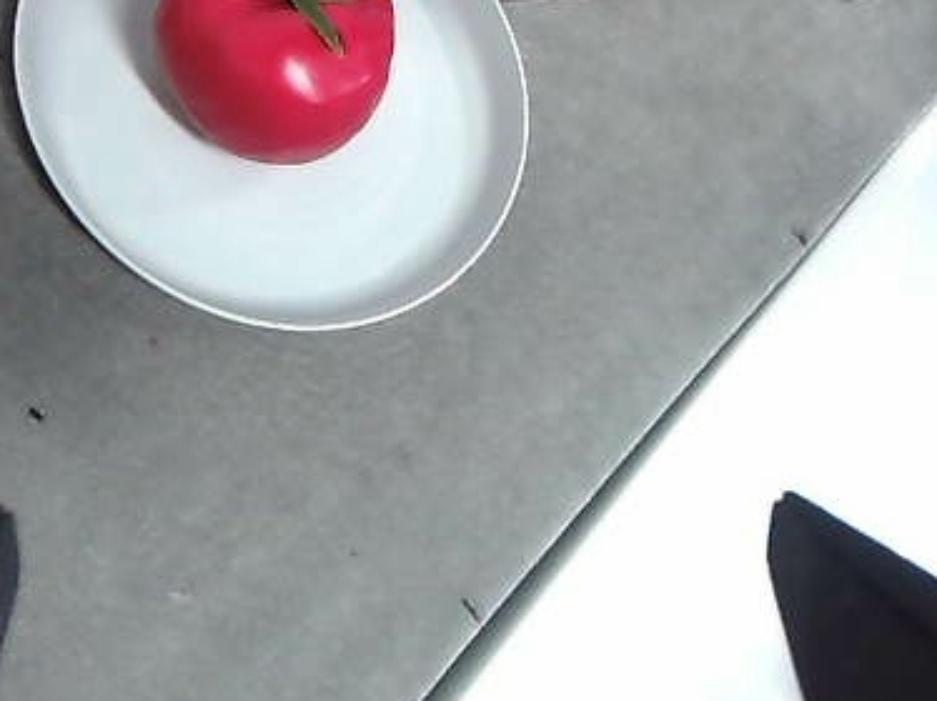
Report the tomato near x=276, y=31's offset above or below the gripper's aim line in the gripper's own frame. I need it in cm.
1.2 centimetres up
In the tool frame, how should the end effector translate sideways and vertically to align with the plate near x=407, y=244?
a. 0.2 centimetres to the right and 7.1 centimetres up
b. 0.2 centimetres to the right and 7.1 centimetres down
b
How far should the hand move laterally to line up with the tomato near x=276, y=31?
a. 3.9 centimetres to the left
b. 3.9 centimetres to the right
a
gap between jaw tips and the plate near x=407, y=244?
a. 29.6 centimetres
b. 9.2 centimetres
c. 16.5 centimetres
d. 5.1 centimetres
a
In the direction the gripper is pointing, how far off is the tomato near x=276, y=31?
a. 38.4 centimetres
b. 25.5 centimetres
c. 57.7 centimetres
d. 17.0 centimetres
b
